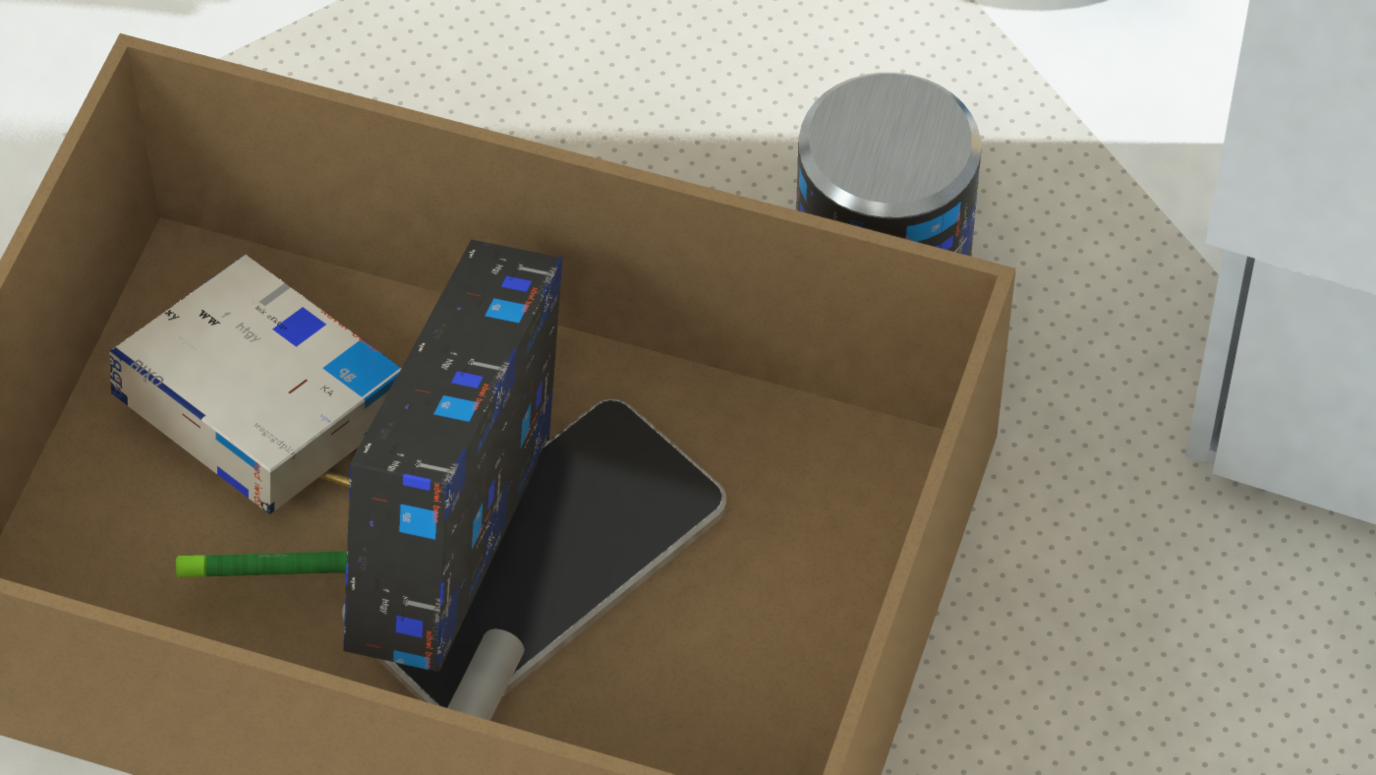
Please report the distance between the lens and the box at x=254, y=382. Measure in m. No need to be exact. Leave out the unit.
1.6
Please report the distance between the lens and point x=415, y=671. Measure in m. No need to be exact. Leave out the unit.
1.6
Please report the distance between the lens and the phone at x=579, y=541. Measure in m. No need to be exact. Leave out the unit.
1.6
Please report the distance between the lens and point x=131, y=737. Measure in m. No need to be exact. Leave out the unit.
1.5
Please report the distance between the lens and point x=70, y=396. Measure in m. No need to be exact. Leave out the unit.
1.6
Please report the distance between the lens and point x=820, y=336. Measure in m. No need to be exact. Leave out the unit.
1.6
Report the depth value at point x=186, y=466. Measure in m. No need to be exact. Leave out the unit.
1.6
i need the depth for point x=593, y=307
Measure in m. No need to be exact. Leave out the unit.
1.6
